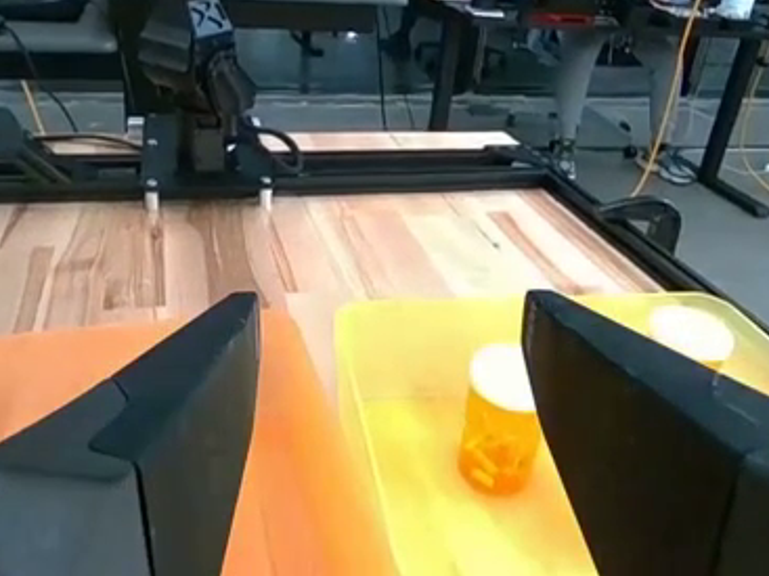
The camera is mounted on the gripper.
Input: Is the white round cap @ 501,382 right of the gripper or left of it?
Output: Right
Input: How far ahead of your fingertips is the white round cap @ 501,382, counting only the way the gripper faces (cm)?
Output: 19.0 cm
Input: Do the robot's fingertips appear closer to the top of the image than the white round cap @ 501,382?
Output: Yes
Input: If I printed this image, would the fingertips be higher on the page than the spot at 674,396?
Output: Yes
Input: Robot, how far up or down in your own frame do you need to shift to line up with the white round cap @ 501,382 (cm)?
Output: Down 14.6 cm
